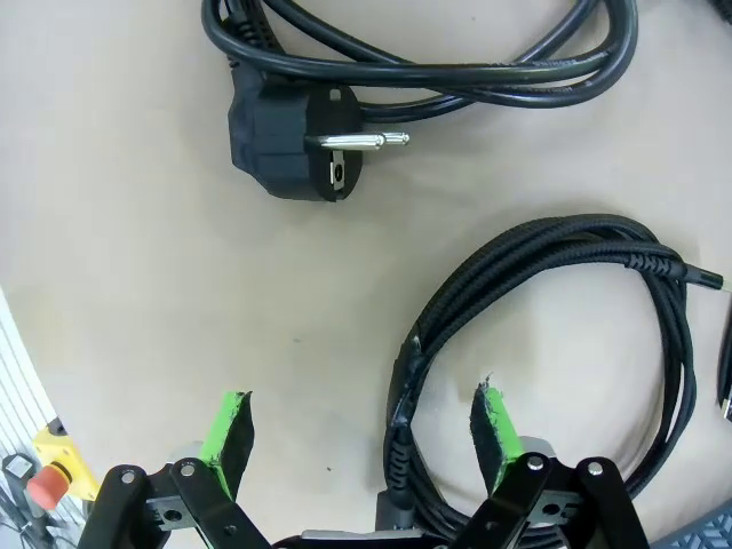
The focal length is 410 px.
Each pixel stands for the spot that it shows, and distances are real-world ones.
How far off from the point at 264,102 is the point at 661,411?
22.1 cm

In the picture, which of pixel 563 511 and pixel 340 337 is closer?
pixel 563 511

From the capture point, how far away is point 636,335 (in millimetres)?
154

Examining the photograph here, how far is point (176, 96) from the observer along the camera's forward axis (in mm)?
135

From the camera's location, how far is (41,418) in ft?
1.189

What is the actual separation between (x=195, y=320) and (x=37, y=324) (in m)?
0.100

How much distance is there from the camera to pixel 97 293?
15.9cm

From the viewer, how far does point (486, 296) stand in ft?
0.451

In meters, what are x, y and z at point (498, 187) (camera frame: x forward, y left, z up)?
(0.141, -0.047, 0.035)

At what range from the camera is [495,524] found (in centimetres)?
7.8

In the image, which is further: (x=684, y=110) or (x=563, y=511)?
(x=684, y=110)

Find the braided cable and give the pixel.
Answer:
(538, 233)

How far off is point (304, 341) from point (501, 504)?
0.099 m

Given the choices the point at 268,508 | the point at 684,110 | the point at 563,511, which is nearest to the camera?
the point at 563,511

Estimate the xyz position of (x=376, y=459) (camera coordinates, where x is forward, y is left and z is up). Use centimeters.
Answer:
(17.5, -0.5, -7.9)

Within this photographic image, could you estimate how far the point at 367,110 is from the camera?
0.132 metres

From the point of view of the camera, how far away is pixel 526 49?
4.98 inches

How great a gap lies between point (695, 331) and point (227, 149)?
0.727 ft
